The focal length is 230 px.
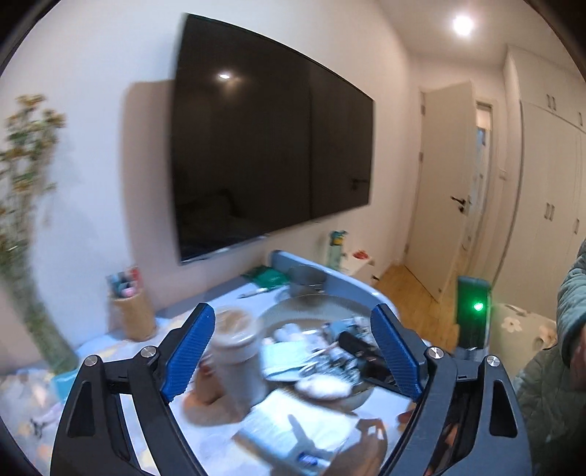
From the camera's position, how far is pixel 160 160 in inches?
15.74

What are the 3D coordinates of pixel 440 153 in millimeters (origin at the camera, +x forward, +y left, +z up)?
(1505, -1287, 789)

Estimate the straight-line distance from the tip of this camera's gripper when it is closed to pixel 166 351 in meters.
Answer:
0.076

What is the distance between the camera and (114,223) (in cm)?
36.0

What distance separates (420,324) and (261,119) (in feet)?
5.248

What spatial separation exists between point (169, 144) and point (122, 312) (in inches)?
13.41

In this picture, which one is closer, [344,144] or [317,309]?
[317,309]

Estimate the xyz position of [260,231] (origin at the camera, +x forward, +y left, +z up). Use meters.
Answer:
(0.563, 0.074, 0.037)

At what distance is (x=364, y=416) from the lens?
0.879ft

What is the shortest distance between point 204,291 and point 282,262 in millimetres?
245

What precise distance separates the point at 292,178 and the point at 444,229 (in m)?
1.664

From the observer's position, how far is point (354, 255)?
1.217 m

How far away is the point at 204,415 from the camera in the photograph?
25.5cm

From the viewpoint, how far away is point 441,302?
5.205 ft

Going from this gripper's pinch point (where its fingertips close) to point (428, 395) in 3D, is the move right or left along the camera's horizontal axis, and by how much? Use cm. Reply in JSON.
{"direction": "right", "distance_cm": 4.4}

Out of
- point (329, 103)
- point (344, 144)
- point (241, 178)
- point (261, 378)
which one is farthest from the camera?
point (344, 144)

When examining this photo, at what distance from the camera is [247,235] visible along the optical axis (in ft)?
1.750

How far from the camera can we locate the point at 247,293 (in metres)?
0.589

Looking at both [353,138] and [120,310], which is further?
[353,138]

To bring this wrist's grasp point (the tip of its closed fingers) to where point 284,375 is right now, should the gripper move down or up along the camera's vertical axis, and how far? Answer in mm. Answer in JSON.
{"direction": "down", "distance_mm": 148}

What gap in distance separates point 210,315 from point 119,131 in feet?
1.453

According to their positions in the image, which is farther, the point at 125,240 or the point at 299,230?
the point at 299,230

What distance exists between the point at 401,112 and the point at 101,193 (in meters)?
1.713

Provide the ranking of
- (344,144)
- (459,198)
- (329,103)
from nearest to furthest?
1. (329,103)
2. (344,144)
3. (459,198)

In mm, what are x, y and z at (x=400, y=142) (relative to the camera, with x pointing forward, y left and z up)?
(1325, -771, 723)

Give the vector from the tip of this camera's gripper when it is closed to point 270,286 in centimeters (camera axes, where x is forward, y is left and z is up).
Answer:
(48.7, 5.4, -7.8)

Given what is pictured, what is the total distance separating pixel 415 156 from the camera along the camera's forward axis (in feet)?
5.436
